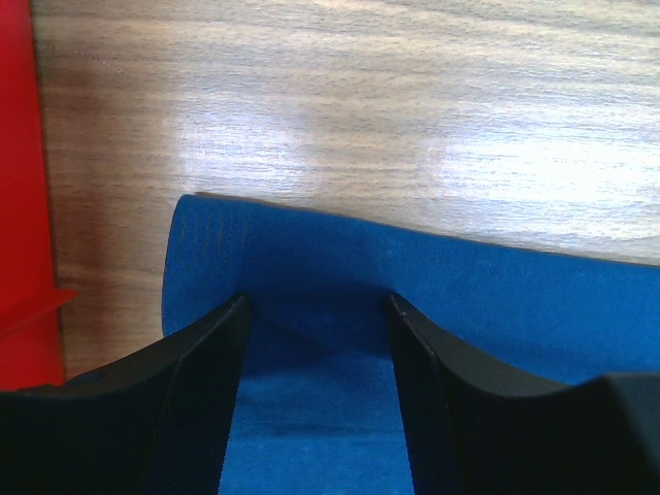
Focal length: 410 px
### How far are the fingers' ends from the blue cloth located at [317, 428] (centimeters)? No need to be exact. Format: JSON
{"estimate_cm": 6}

